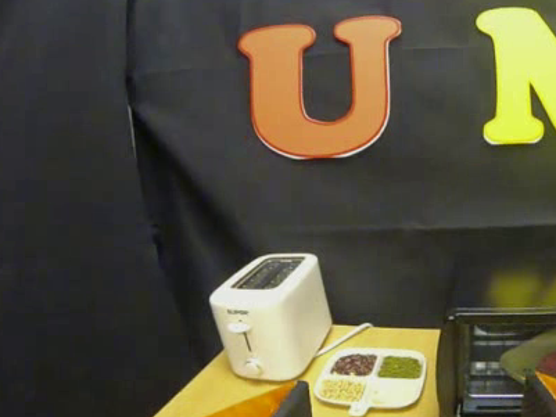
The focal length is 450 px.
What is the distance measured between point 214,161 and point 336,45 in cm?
32.5

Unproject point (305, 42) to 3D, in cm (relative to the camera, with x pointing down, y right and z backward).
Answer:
(-33.8, 3.4, -75.2)

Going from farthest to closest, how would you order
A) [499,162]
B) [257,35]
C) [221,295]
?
[257,35], [499,162], [221,295]

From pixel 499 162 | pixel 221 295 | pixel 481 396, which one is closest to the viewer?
pixel 481 396

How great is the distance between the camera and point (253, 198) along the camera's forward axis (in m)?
0.819

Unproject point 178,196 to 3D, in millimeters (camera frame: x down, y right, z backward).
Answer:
(-26, -201, -866)

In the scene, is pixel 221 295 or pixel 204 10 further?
pixel 204 10

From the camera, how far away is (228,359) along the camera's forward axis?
2.216 ft

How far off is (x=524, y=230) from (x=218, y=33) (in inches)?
27.36

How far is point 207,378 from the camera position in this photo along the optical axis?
63.0 cm

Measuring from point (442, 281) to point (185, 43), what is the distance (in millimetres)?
693

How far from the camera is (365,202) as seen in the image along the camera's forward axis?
2.529ft

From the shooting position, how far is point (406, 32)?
705 mm

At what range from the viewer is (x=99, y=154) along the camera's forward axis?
74.7cm

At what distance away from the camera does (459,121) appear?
697 millimetres

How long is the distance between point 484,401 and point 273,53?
0.711 metres

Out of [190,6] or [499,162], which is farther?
[190,6]

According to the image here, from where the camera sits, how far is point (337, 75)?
0.749 meters

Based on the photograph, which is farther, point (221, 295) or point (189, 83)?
point (189, 83)

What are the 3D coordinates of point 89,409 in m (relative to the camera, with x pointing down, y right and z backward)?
(0.413, -0.392, -0.709)

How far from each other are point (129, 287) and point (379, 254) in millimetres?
474

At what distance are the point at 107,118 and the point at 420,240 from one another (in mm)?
615

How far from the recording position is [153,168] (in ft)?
2.782
